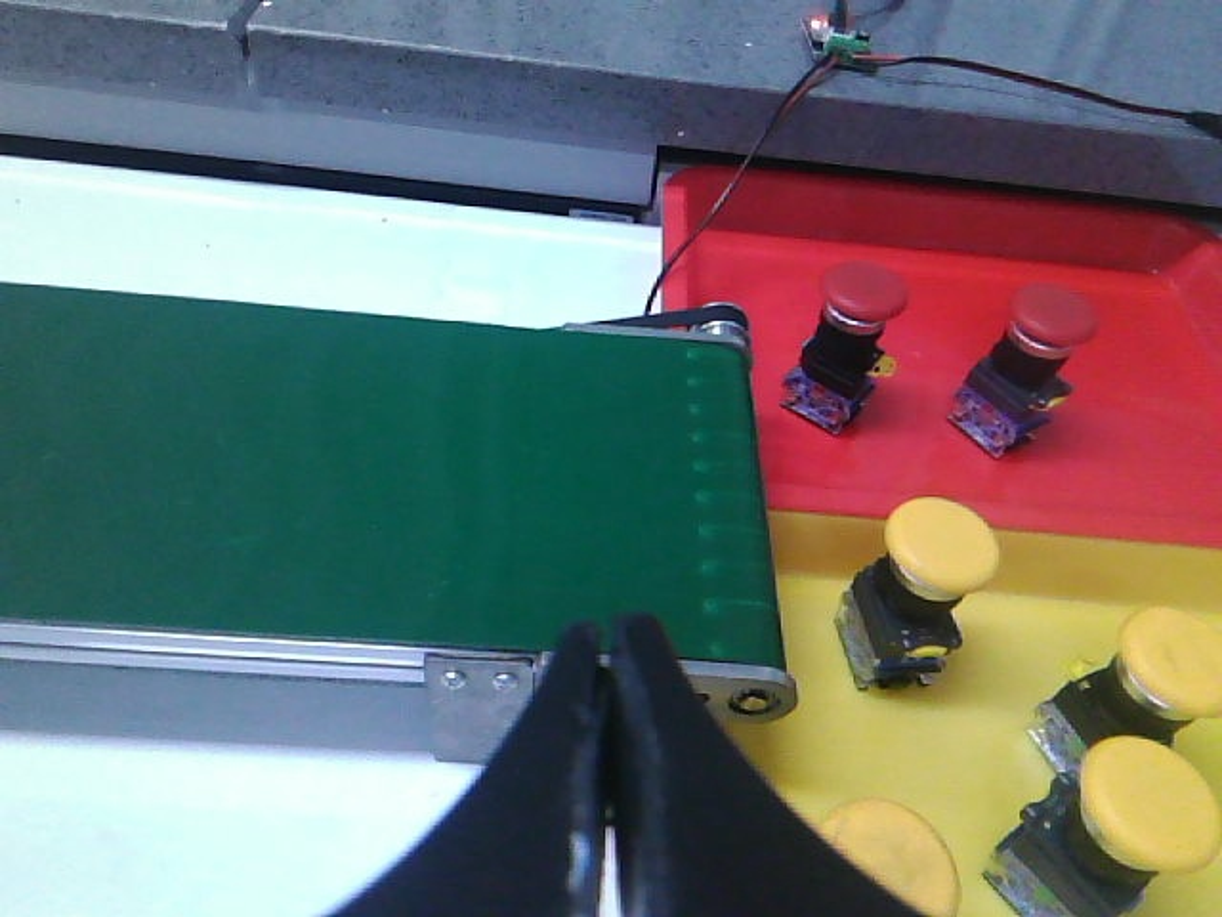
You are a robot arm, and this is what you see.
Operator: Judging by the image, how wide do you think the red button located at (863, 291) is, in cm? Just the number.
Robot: 3.5
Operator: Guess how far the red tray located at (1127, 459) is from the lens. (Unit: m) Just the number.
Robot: 0.455
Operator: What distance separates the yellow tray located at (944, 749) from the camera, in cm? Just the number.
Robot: 34.7
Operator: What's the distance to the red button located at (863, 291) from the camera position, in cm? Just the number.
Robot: 40.5
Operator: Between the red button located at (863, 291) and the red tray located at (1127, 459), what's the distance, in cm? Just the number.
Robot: 16.6
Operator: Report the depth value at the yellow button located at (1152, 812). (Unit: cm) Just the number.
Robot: 26.0
